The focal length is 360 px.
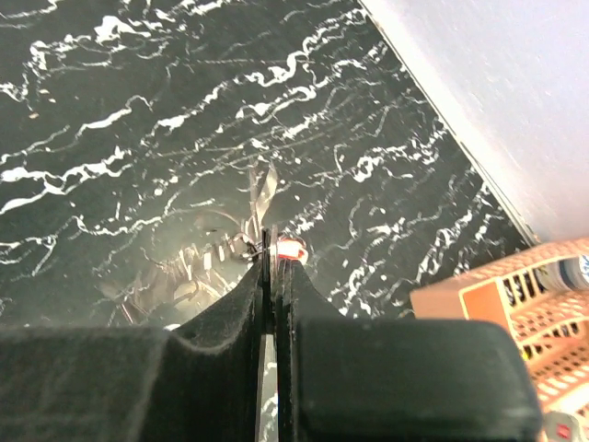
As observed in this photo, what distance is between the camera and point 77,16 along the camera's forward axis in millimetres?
392

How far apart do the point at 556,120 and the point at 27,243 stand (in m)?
0.64

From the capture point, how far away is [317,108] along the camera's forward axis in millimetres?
484

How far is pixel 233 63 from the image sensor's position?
451 mm

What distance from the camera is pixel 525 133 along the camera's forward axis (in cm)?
52.3

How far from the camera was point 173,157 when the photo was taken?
402mm

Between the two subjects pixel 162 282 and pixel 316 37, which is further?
pixel 316 37

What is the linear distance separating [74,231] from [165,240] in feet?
0.28

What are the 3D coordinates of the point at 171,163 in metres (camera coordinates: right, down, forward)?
(-0.137, -0.067, 0.400)

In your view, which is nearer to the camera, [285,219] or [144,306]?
[144,306]

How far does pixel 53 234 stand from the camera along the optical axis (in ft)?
1.13

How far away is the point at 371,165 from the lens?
1.640 feet

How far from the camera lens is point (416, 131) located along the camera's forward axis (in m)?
0.54

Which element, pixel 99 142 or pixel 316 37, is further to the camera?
pixel 316 37

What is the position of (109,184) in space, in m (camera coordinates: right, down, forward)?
(-0.192, -0.041, 0.373)

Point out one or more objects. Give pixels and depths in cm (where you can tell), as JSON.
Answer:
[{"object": "red-headed key", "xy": [292, 249], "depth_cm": 42.8}, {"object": "keyring", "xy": [243, 244]}, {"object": "keys", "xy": [264, 186], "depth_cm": 43.1}]

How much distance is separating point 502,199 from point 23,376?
0.66m

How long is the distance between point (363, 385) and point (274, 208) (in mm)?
398
